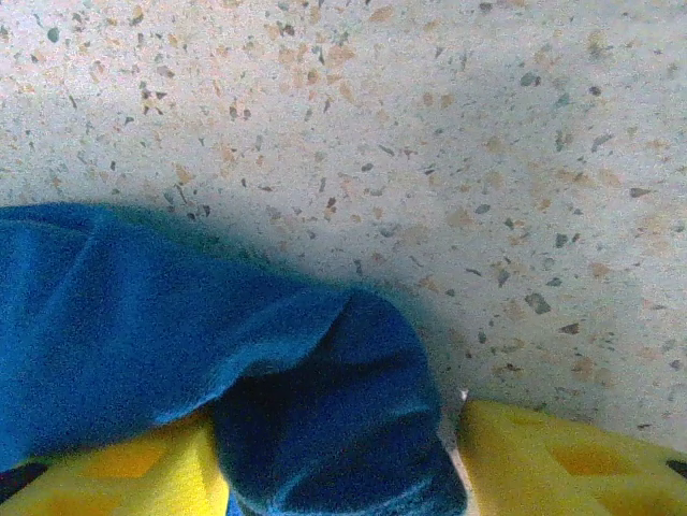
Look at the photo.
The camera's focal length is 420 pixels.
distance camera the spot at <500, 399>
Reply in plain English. Approximately 8.6 centimetres.
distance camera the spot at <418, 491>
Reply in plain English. Approximately 7.9 centimetres.
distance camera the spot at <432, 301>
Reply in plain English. Approximately 8.5 centimetres.
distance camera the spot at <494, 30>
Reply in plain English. Approximately 6.9 centimetres.
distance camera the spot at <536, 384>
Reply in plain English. Approximately 8.3 centimetres.
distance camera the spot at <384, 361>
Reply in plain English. Approximately 7.9 centimetres.
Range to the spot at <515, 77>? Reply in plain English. Estimated at 7.0 centimetres.
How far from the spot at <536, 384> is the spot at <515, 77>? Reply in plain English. Approximately 5.7 centimetres.
